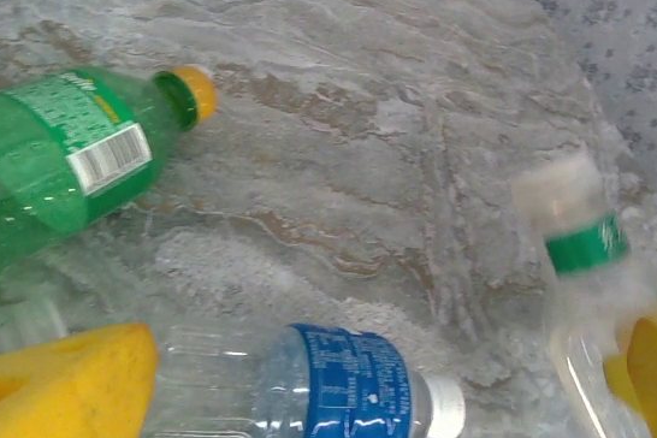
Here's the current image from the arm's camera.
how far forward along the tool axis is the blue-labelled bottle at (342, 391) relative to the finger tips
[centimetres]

about 5.4 cm

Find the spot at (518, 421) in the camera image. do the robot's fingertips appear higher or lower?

higher

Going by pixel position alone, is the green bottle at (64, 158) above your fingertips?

yes

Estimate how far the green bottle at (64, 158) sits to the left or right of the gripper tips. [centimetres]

11.6 cm to the left

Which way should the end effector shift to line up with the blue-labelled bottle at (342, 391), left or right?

left

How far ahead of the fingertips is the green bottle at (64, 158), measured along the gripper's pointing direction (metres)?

about 0.082 m

